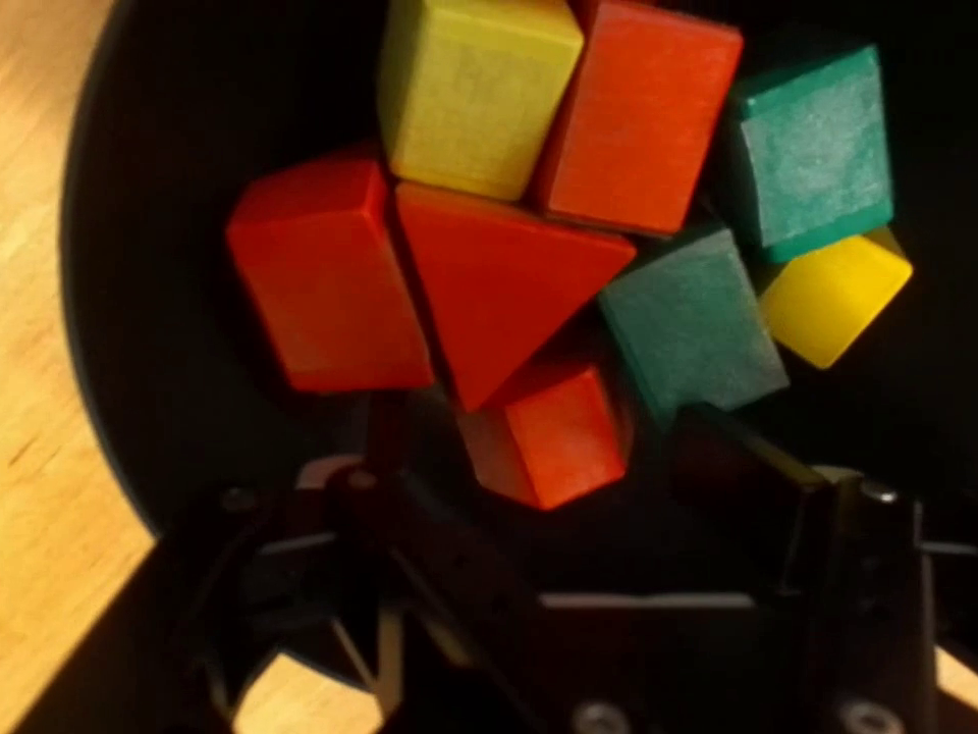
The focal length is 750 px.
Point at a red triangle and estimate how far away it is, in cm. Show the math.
Position in the image: (503, 280)
Opposite edges: (407, 183), (555, 332)
Size in the image = √((555 − 407)² + (332 − 183)²) = 210 px
True size ≈ 3.9 cm
Distance from the camera = focal length × true size / size in the image = 750 × 3.9 / 210 = 13.9 cm
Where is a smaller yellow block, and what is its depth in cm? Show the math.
Position in the image: (834, 297)
Opposite edges: (799, 256), (872, 322)
Size in the image = √((872 − 799)² + (322 − 256)²) = 98 px
True size ≈ 1.9 cm
Distance from the camera = focal length × true size / size in the image = 750 × 1.9 / 98 = 14.5 cm
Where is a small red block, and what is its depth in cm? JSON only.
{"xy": [564, 439], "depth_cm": 15.1}
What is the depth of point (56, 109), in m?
0.17
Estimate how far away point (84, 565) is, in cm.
21.0
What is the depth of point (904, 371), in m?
0.15
